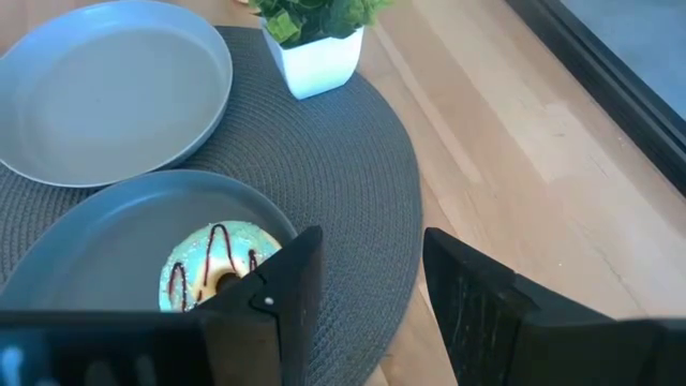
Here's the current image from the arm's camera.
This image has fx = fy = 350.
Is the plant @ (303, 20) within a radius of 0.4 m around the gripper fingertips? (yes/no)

Yes

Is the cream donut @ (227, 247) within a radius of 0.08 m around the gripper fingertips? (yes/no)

No

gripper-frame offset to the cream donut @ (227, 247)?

0.084 m left; 0.052 m down; 0.097 m forward

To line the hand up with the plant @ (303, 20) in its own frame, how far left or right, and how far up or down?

0.037 m left; 0.082 m up

